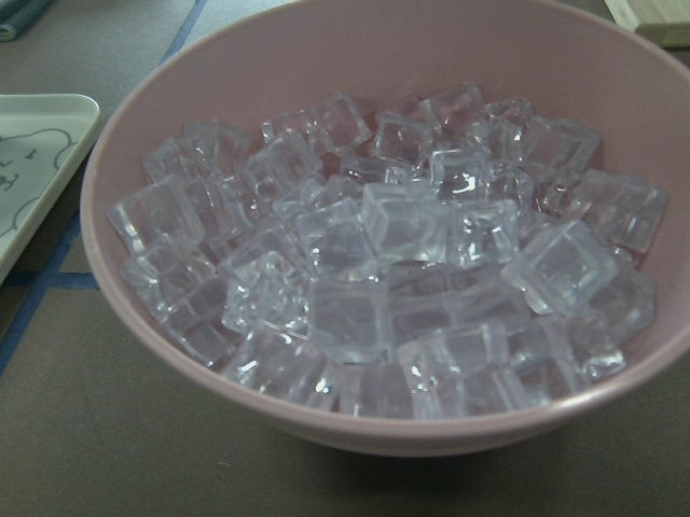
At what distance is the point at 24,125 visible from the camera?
34.3 cm

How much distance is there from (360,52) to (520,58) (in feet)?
0.234

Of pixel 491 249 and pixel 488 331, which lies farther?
pixel 491 249

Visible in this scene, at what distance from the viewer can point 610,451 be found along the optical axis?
18.6 cm

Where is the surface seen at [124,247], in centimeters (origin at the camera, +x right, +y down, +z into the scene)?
(-6.7, -0.4, 15.3)

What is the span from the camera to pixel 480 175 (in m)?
0.205

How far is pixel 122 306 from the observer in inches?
4.95

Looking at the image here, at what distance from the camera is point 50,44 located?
419 mm

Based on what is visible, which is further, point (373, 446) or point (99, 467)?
point (99, 467)

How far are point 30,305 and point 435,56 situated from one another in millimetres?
230

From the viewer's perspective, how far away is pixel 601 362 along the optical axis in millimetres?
141

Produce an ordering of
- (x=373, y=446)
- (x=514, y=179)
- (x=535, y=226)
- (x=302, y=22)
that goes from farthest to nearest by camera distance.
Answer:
(x=302, y=22)
(x=514, y=179)
(x=535, y=226)
(x=373, y=446)

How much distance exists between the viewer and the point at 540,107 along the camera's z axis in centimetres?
21.8

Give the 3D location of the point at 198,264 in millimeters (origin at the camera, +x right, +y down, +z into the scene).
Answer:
(-46, 1, 156)

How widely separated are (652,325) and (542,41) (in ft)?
0.412

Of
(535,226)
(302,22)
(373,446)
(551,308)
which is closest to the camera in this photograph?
(373,446)

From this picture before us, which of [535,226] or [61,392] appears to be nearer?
[535,226]

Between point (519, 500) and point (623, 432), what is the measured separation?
5.0 centimetres

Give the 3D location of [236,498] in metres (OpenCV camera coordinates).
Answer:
(-0.040, 0.088, 0.185)

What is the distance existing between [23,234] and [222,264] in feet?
0.556

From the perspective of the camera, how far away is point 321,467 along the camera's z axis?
7.46 inches

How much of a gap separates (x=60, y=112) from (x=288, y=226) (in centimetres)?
26.5

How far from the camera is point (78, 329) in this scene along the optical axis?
23.7 cm
